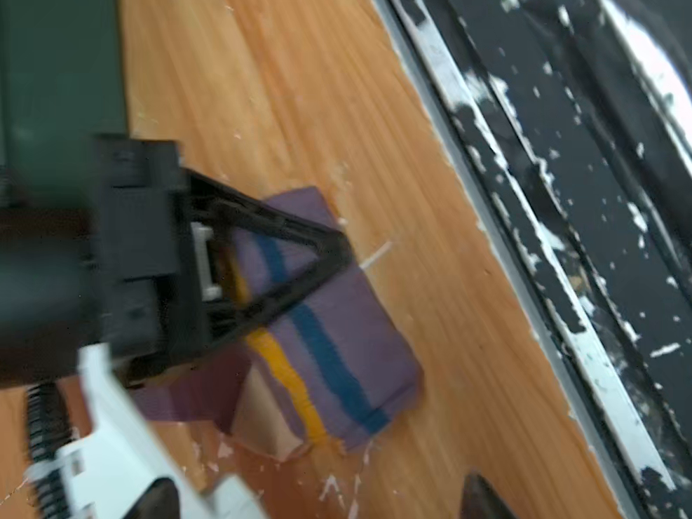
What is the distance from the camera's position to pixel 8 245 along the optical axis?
136 millimetres

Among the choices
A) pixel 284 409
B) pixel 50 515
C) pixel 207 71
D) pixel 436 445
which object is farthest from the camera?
pixel 207 71

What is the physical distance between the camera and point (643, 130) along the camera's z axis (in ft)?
0.54

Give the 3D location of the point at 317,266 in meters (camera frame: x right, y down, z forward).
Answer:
(-0.012, 0.002, 0.198)

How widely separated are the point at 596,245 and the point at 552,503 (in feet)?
0.30

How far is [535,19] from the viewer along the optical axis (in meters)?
0.18

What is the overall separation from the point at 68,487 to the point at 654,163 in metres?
0.21

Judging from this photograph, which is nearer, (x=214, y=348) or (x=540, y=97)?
(x=214, y=348)

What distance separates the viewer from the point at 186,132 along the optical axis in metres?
0.27

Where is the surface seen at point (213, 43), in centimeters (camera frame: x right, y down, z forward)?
(-7.5, -11.4, 25.4)

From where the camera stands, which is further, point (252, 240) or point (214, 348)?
point (252, 240)

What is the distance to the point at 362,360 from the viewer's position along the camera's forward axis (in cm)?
18.5

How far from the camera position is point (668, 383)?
0.17 meters

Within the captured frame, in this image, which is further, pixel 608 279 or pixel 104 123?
pixel 104 123

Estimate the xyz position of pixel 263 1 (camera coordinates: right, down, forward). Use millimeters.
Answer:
(-43, -125, 235)

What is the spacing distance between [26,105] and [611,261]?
10.90 inches

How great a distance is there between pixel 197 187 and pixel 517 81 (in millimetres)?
128

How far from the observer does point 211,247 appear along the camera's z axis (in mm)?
174

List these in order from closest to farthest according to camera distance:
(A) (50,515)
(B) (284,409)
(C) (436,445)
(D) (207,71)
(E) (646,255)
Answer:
1. (A) (50,515)
2. (E) (646,255)
3. (B) (284,409)
4. (C) (436,445)
5. (D) (207,71)

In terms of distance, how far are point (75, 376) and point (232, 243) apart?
7.0 centimetres

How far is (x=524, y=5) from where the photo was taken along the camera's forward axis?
0.18 metres

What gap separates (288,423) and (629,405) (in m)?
0.12

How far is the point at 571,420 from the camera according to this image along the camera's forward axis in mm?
181
